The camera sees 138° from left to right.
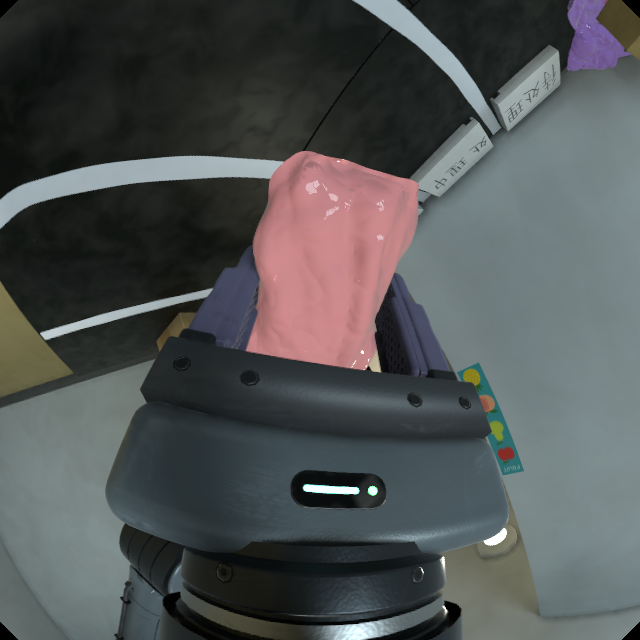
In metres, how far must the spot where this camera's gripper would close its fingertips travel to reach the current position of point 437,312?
0.560

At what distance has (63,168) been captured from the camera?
0.129 metres

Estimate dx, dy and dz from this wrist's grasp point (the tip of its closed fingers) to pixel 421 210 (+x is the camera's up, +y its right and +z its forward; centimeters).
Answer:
(23.8, 24.1, 41.5)

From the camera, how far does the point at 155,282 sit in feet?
1.203

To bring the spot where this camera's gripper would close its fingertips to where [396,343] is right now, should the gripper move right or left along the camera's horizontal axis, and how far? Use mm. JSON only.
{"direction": "right", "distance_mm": 33}

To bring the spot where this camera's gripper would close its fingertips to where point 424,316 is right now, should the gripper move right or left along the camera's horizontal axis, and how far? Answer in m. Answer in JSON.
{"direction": "right", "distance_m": 0.047}

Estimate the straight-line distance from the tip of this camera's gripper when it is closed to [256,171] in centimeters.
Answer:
22.0

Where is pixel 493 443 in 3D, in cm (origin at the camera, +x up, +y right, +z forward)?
(-33.6, 47.1, 55.8)

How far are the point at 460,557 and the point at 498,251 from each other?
1.972 meters

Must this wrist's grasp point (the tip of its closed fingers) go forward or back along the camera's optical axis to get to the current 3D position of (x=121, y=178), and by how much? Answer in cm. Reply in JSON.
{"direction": "forward", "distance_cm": 3.4}

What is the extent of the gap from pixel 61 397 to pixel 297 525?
111.53 inches

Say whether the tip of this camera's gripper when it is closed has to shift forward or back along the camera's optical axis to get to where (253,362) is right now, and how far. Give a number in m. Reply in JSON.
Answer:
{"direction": "back", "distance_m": 0.087}

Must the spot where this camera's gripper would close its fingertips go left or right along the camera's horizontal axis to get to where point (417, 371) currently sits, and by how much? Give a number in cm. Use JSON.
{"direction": "right", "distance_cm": 3.4}

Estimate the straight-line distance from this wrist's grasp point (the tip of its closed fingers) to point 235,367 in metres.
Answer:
0.099

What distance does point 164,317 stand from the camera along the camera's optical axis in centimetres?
47.5

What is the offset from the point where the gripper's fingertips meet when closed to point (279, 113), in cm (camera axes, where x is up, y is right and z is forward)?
(19.4, -4.4, 6.7)

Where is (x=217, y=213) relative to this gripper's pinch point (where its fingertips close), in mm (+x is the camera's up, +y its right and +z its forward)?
(118, -138, 165)

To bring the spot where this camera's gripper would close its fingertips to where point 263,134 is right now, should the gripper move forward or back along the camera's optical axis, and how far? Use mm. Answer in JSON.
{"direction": "forward", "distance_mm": 85}

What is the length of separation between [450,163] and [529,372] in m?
0.486

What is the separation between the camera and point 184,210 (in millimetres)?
279
